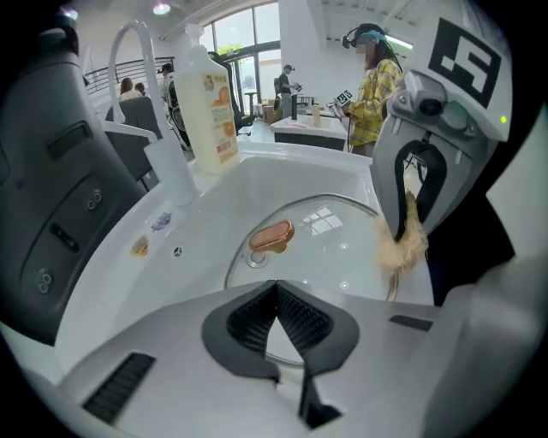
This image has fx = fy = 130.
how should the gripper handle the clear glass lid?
Grip the knob gently, lift slowly
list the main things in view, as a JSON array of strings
["glass lid", "large pump bottle", "white basin", "robot grippers", "bristly brush", "people", "windows"]
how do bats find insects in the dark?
Most of them use echolocation, making high-pitched calls and listening for the echoes.
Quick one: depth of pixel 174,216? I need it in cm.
about 19.4 cm
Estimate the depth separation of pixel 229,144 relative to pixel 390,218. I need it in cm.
about 15.7 cm
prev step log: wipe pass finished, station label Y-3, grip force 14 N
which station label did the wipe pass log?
Station Y-3
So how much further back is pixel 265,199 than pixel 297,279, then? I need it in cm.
about 11.1 cm
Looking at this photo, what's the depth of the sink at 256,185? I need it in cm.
about 36.3 cm
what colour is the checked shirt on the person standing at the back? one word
Yellow
